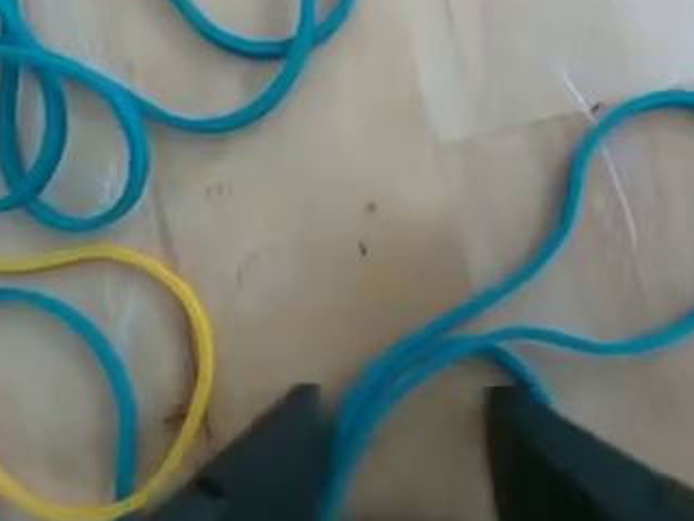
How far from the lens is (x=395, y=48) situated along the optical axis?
0.317 feet

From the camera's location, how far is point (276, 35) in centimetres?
9.6

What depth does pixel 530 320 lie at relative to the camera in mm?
96

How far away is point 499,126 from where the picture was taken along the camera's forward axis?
9.7 centimetres

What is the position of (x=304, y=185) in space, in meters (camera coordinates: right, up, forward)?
(-0.006, 0.010, 0.096)

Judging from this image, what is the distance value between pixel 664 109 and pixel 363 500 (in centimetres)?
6.7

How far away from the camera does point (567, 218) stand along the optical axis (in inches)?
3.72

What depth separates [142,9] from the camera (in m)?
0.096

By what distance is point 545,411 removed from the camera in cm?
9.2

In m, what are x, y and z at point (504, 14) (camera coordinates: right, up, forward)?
(0.021, 0.033, 0.097)

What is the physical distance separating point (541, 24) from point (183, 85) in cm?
4.9

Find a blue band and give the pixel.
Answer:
(617, 246)

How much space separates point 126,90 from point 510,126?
0.168ft

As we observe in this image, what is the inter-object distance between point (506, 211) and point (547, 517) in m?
0.040

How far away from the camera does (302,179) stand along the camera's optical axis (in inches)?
3.77
